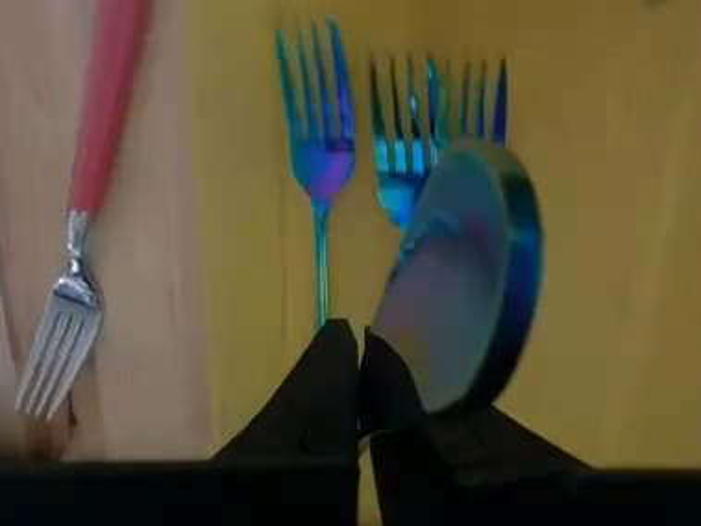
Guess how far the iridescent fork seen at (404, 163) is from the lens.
roughly 0.221 metres
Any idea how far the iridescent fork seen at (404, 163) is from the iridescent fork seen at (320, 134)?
roughly 0.033 metres
